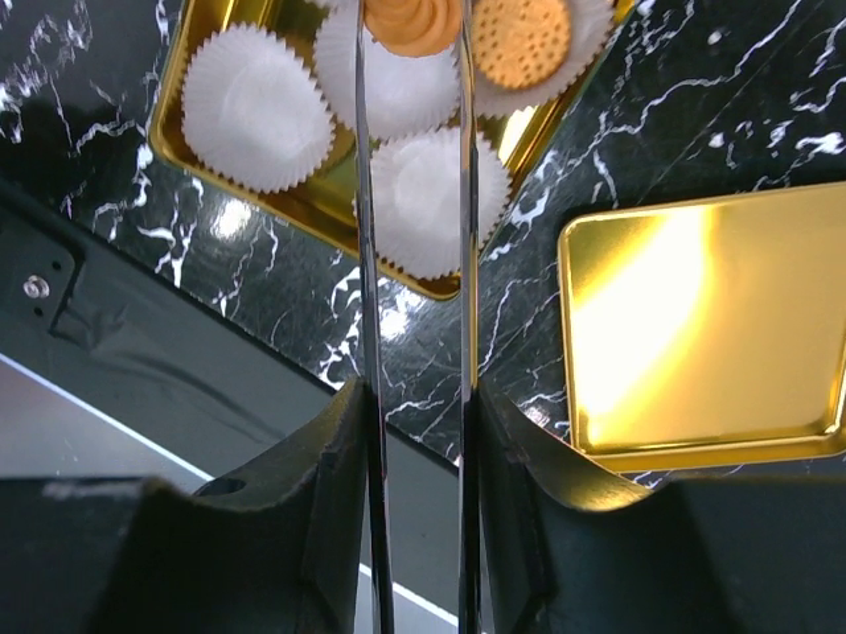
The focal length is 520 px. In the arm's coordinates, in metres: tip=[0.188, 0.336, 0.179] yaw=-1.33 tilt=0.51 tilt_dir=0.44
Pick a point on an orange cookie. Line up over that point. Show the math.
Orange cookie: at (521, 36)
Spot straight below the gripper: (453, 266)
Offset right in the picture ~ 0.031 m
Offset up in the picture ~ 0.109 m
Picture right, in the arm's axes = (cos(yaw), sin(yaw)) = (cos(-1.33), sin(-1.33)) = (0.238, -0.971)
Picture up, in the arm's axes = (-sin(yaw), cos(yaw)) = (0.971, 0.238)
Move = offset right * picture right + offset up * picture up = 0.031 * (0.238, -0.971) + 0.109 * (0.971, 0.238) = (0.113, -0.004) m
Target = tip + move = (0.188, 0.336) + (0.113, -0.004) = (0.301, 0.332) m
Length of the move = sqrt(0.113**2 + (-0.004)**2) = 0.113 m
Already lined up (within 0.02 m)? 0.113 >= 0.02, so no
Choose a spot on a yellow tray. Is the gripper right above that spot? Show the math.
Yellow tray: at (703, 307)
Spot straight below the gripper: (453, 266)
Offset right in the picture ~ 0.145 m
Offset up in the picture ~ -0.033 m
Picture right, in the arm's axes = (cos(yaw), sin(yaw)) = (cos(-1.33), sin(-1.33)) = (0.238, -0.971)
Picture up, in the arm's axes = (-sin(yaw), cos(yaw)) = (0.971, 0.238)
Move = offset right * picture right + offset up * picture up = 0.145 * (0.238, -0.971) + (-0.033) * (0.971, 0.238) = (0.002, -0.149) m
Target = tip + move = (0.188, 0.336) + (0.002, -0.149) = (0.190, 0.187) m
Length of the move = sqrt(0.002**2 + (-0.149)**2) = 0.149 m
Lined up (within 0.02 m)? 0.149 >= 0.02, so no
